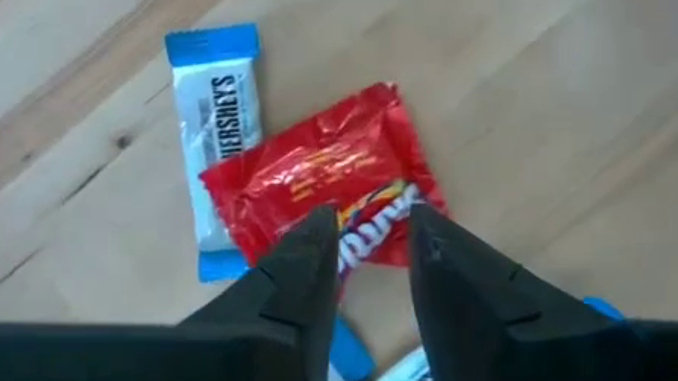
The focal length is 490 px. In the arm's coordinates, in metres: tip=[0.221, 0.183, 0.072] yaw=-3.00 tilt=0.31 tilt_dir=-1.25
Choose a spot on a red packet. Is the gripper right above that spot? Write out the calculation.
Red packet: pixel (326, 188)
Where the gripper would land: (371, 187)
Offset right in the picture ~ -0.016 m
Offset up in the picture ~ -0.001 m
Picture right, in the arm's axes = (cos(yaw), sin(yaw)) = (cos(-3.00), sin(-3.00)) = (-0.990, -0.141)
Picture up, in the arm's axes = (-sin(yaw), cos(yaw)) = (0.141, -0.990)
Move = offset right * picture right + offset up * picture up = -0.016 * (-0.990, -0.141) + (-0.001) * (0.141, -0.990) = (0.016, 0.003) m
Target = tip + move = (0.221, 0.183) + (0.016, 0.003) = (0.237, 0.186) m
Distance to move = sqrt(0.016**2 + 0.003**2) = 0.016 m
Lined up (within 0.02 m)? 0.016 < 0.02, so yes
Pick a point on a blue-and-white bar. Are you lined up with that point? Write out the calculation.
Blue-and-white bar: pixel (214, 116)
Where the gripper would land: (371, 187)
Offset right in the picture ~ -0.059 m
Offset up in the picture ~ 0.027 m
Picture right, in the arm's axes = (cos(yaw), sin(yaw)) = (cos(-3.00), sin(-3.00)) = (-0.990, -0.141)
Picture up, in the arm's axes = (-sin(yaw), cos(yaw)) = (0.141, -0.990)
Move = offset right * picture right + offset up * picture up = -0.059 * (-0.990, -0.141) + 0.027 * (0.141, -0.990) = (0.062, -0.018) m
Target = tip + move = (0.221, 0.183) + (0.062, -0.018) = (0.283, 0.165) m
Distance to move = sqrt(0.062**2 + (-0.018)**2) = 0.065 m
Lined up (within 0.02 m)? 0.065 >= 0.02, so no
